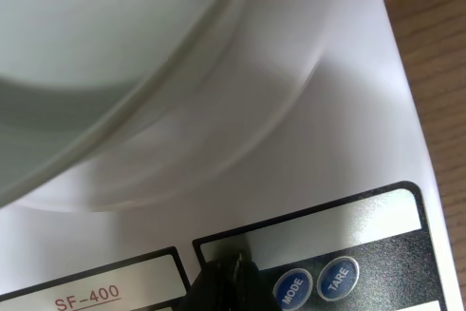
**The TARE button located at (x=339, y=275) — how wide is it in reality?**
1.5 centimetres.

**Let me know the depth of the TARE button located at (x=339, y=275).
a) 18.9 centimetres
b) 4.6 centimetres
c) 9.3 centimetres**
c) 9.3 centimetres

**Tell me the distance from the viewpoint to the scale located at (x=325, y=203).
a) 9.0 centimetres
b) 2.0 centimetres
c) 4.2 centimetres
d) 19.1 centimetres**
a) 9.0 centimetres

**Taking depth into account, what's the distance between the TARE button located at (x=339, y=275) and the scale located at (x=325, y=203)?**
2.3 centimetres.

